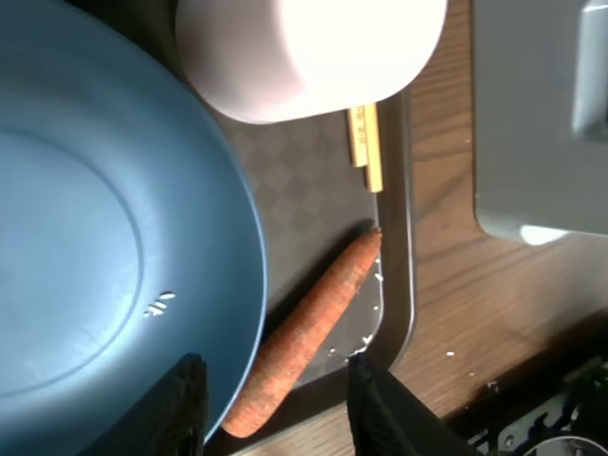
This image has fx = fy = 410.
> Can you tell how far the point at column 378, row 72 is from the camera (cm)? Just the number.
11.8
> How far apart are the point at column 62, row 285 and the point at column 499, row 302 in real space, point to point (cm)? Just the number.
29.1
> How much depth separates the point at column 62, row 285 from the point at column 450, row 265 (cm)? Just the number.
11.4
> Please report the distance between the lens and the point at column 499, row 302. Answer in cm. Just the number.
31.7
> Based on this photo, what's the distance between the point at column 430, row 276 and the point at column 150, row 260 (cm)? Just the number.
17.9
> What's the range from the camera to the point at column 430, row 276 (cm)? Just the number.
27.6
